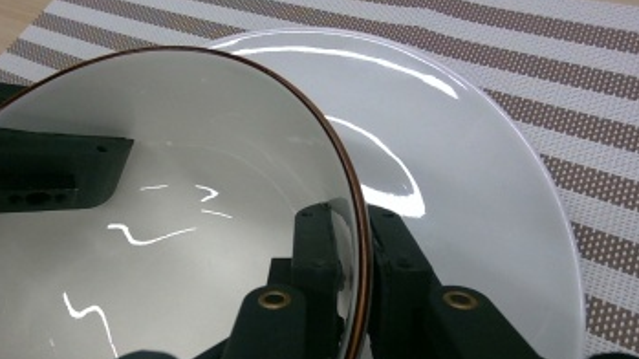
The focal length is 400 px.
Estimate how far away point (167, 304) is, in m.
0.14
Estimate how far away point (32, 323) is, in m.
0.12
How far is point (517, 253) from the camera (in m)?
0.12
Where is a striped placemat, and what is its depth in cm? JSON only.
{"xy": [584, 66], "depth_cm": 15.8}
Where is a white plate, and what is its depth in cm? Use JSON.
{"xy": [449, 169], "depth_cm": 13.8}
